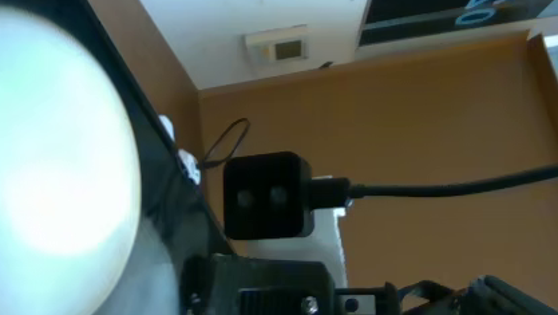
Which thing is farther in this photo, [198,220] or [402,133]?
[402,133]

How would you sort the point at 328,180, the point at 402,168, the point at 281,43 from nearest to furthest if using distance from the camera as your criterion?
the point at 328,180 → the point at 281,43 → the point at 402,168

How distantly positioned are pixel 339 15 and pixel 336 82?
23.5 centimetres

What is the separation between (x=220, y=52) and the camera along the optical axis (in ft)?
2.820

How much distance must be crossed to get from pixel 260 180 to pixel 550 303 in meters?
0.891

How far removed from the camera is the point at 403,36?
1.028 metres

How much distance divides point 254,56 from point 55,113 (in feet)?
2.777

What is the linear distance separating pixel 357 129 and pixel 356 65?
0.158 m

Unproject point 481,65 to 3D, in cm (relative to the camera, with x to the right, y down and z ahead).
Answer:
(46.0, -21.1, 99.0)

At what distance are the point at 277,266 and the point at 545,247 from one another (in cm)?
92.7

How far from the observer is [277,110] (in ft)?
3.313

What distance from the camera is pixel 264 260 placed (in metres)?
0.149

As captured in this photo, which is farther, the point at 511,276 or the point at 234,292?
the point at 511,276

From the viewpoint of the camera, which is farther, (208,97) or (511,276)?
(208,97)

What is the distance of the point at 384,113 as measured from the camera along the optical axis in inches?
38.70

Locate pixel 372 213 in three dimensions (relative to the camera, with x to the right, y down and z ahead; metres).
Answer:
(0.199, 0.119, 0.934)

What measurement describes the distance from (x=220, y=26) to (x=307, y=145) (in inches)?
13.66

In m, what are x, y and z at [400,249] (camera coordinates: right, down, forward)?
(0.252, 0.191, 0.914)

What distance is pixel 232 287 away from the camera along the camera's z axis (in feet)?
0.429

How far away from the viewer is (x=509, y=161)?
93.6 cm

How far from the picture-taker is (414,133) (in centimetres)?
96.7

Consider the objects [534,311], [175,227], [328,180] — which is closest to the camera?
[534,311]

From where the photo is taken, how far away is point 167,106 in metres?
0.728
